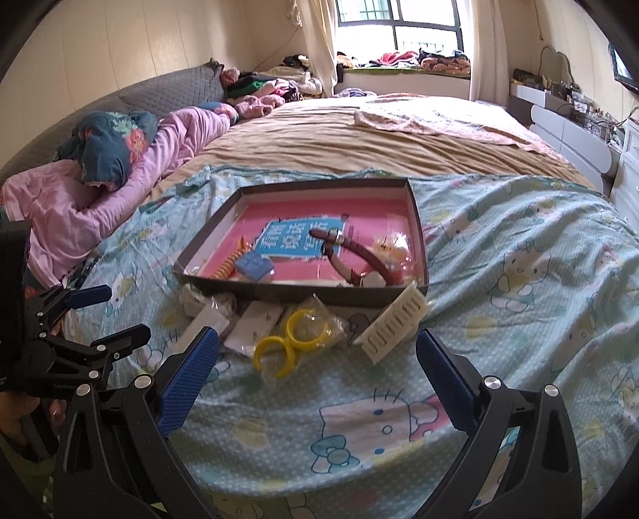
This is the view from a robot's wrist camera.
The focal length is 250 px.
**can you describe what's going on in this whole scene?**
a gripper with black jaws is held over a bed covered in a light blue cartoon-print sheet. a shallow dark-rimmed tray with a pink inside holds a few small items, and more bits like yellow-handled scissors lie in front of it. behind that there are rumpled bedding, a pile of clothes by the window and white drawers on the right.

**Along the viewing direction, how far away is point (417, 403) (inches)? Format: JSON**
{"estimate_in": 6.2}

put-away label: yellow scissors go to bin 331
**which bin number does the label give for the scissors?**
the label says the scissors go to bin 331.

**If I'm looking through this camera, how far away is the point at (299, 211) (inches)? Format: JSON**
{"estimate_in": 15.5}

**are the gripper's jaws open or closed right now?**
wide open

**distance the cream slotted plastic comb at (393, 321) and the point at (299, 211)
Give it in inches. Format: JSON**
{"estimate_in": 10.2}

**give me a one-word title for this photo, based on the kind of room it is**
bedroom

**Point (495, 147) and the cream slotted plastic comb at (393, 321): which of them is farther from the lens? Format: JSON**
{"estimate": "point (495, 147)"}

